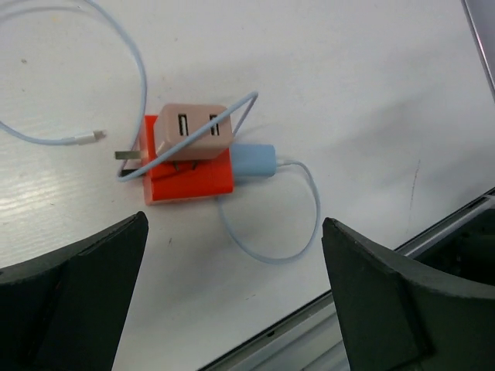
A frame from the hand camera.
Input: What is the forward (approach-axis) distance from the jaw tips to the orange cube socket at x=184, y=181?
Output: About 5.5 centimeters.
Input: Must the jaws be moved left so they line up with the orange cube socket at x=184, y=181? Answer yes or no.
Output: Yes.
